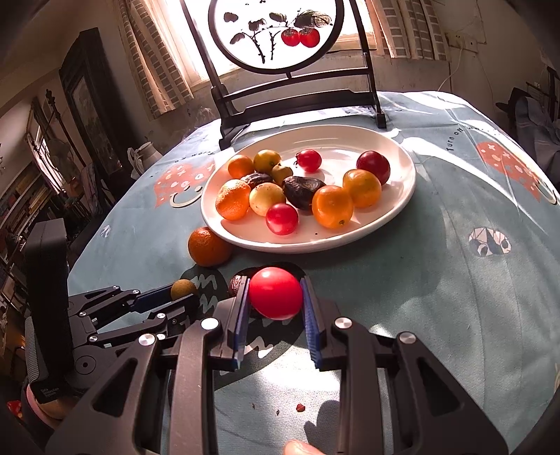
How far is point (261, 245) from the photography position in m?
0.164

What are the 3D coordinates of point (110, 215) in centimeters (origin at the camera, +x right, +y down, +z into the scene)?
(-39.3, -3.0, 39.6)

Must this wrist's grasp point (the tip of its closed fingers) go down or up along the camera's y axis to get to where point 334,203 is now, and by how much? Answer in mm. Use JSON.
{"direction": "up", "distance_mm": 57}

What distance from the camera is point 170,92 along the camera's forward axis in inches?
36.34

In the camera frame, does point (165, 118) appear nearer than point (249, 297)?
No

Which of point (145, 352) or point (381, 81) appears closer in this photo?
point (145, 352)

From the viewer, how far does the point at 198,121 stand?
1.025m

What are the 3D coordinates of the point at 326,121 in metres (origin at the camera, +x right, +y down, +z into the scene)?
(0.102, -0.224, 0.407)

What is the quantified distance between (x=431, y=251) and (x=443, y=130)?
270 millimetres

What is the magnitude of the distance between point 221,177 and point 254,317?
201 mm

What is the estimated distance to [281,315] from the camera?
0.108m

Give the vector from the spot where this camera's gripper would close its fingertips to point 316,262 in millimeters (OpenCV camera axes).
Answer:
(33, -6, 56)

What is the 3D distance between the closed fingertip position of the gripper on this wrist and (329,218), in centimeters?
7.7

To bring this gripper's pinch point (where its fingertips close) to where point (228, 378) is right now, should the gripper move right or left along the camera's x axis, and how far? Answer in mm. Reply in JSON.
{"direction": "left", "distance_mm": 39}

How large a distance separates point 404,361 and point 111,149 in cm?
185.4

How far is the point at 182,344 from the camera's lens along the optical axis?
0.062 meters

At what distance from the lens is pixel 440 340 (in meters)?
0.103

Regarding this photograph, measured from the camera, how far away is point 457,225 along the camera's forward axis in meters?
0.152

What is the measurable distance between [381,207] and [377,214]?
0.42 inches

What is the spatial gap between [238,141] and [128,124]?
4.574ft

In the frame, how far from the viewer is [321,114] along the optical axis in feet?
1.486

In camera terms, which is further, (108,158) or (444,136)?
(108,158)

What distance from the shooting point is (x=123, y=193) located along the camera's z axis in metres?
1.507

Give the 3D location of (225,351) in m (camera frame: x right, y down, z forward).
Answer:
(-0.018, 0.043, 0.065)

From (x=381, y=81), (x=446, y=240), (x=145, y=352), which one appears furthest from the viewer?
(x=381, y=81)

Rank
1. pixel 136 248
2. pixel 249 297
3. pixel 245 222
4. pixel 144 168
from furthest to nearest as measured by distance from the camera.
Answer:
pixel 144 168
pixel 136 248
pixel 245 222
pixel 249 297

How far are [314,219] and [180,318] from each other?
0.155 m
